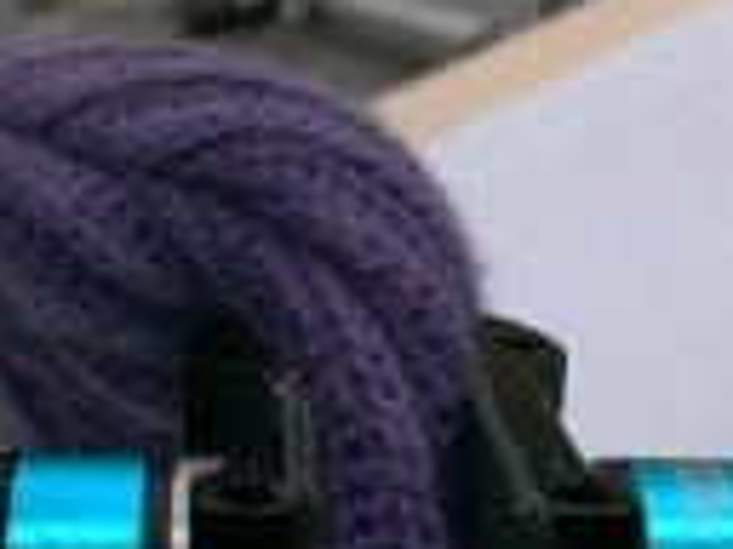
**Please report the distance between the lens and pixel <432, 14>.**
approximately 211.1 centimetres

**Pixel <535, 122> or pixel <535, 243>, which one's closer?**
pixel <535, 243>

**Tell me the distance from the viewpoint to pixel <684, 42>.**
approximately 52.8 centimetres

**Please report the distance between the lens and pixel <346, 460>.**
approximately 9.3 centimetres

